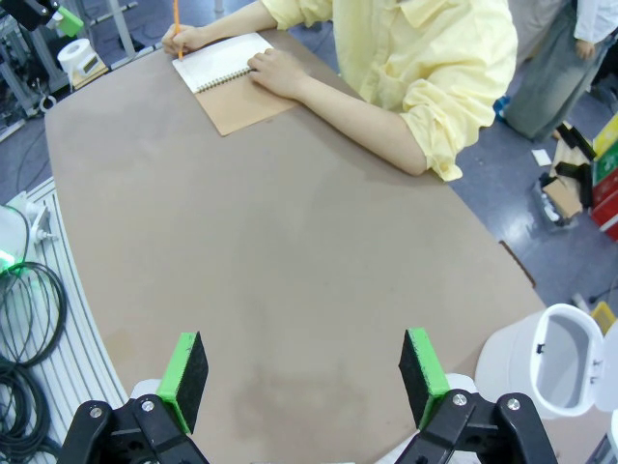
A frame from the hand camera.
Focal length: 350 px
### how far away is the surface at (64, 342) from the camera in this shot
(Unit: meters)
0.547

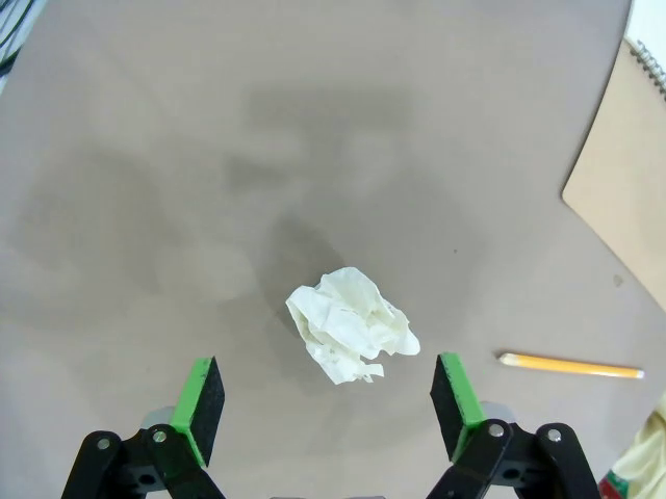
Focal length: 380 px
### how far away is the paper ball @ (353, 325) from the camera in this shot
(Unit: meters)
0.166

